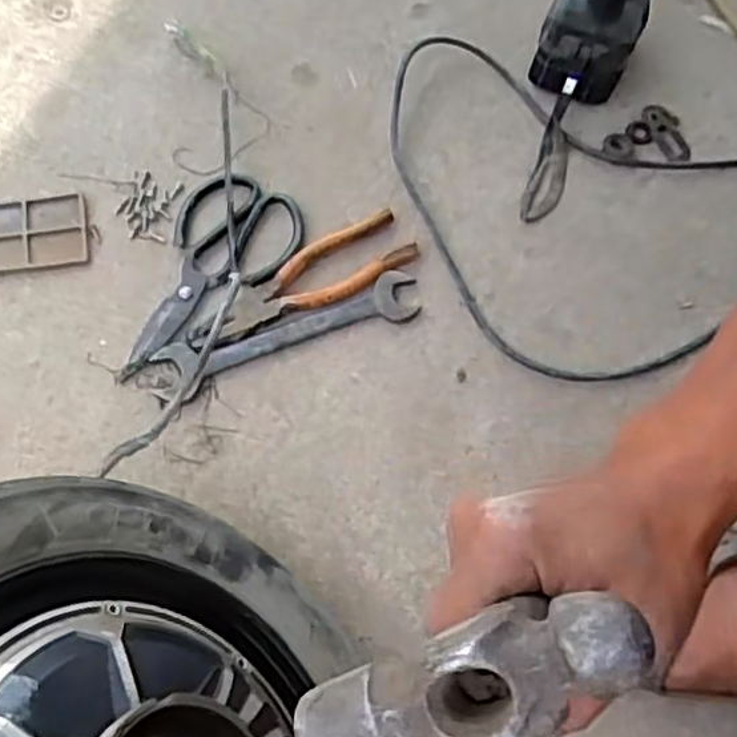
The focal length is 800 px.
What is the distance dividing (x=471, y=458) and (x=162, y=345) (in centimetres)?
24.3

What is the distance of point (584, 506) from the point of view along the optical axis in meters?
0.320

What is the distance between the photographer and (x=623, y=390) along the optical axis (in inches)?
24.73

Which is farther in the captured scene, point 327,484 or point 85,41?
point 85,41

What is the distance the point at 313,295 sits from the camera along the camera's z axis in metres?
0.619

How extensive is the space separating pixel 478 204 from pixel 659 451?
37.3 cm

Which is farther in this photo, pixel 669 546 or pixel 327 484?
pixel 327 484

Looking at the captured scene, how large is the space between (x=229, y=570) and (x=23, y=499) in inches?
5.06

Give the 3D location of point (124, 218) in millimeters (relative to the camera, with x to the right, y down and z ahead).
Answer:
(-200, -123, 629)

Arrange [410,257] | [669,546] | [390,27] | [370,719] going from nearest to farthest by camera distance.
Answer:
[370,719] < [669,546] < [410,257] < [390,27]

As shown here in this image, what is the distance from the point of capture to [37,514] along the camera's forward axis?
391 mm

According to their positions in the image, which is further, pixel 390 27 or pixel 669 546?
pixel 390 27

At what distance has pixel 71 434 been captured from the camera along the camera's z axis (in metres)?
0.570

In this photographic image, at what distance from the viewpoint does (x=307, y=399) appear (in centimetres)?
59.7

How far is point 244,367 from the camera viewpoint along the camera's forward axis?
599 mm

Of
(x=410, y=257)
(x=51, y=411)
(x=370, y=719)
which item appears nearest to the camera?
(x=370, y=719)

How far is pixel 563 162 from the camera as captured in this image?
2.237 feet

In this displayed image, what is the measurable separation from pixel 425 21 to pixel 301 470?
0.422 metres

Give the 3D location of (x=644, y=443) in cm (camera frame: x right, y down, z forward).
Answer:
(11.1, 3.0, 34.9)

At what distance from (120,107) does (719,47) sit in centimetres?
52.7

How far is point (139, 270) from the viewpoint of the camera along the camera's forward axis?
2.036 feet

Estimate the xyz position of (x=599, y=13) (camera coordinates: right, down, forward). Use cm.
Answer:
(17.6, -27.8, 64.2)

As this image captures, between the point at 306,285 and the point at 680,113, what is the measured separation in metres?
0.357
